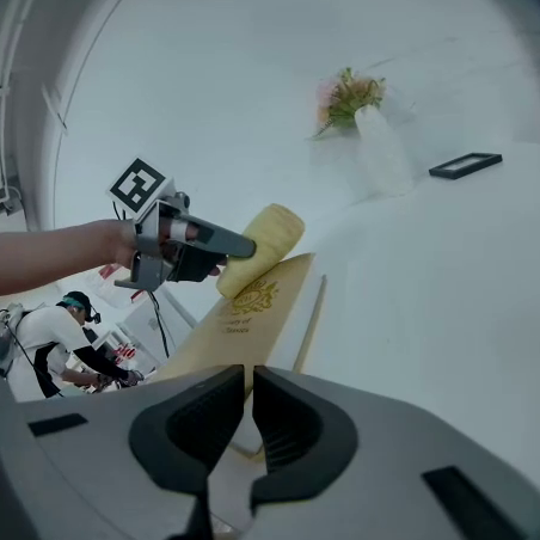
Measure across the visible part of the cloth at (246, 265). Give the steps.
Actual size ≈ 15.1 cm
Endpoints: (222, 296), (291, 211)
Size in the image = sqrt((291 - 222)^2 + (296 - 211)^2) = 109 px
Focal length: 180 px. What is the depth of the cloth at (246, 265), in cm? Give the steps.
Depth = focal length * actual size / size in the image = 180 * 15.1 / 109 = 24.9 cm
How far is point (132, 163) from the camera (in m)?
0.17
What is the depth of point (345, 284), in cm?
21.6
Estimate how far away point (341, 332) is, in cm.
16.2
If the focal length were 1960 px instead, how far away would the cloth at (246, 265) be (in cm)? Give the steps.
Depth = focal length * actual size / size in the image = 1960 * 15.1 / 109 = 271.5 cm
